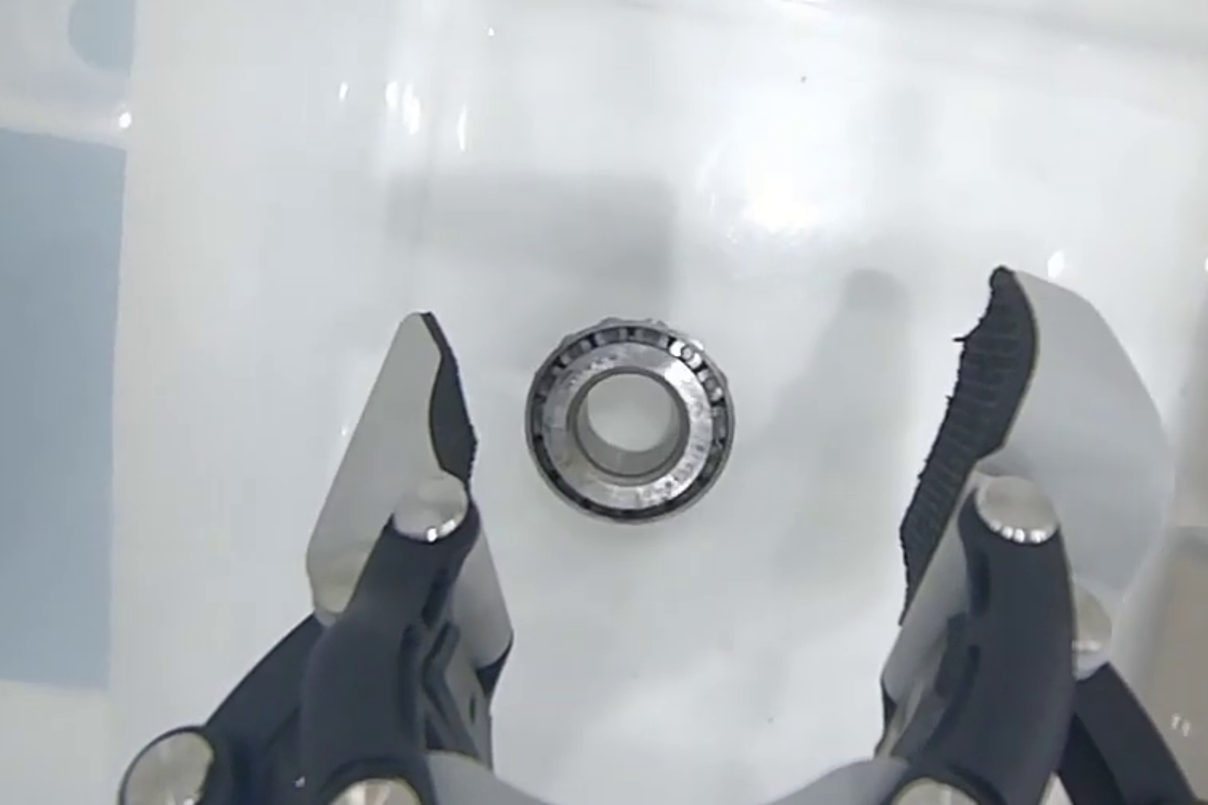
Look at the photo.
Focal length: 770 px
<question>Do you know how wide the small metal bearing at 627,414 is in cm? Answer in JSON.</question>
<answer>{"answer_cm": 3.6}</answer>
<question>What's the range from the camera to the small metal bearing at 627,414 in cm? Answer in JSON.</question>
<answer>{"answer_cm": 13.9}</answer>
